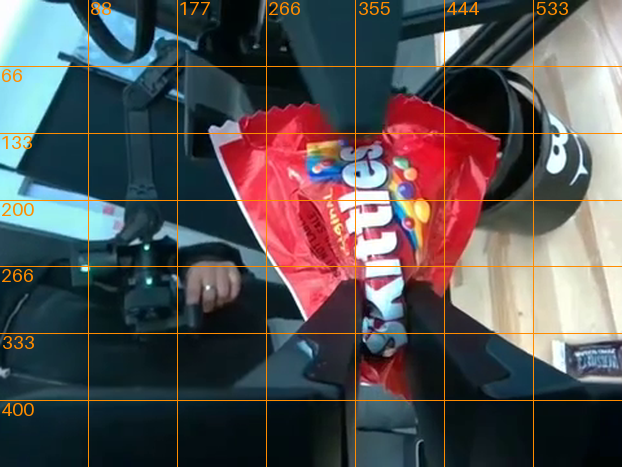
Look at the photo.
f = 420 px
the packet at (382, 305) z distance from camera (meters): 0.09
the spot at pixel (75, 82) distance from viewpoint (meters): 2.06
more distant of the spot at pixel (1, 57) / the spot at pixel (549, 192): spot at pixel (1, 57)
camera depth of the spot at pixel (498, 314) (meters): 0.41
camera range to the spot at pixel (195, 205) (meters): 2.27
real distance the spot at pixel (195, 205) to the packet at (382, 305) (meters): 2.27
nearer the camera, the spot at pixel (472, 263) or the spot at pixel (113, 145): spot at pixel (472, 263)
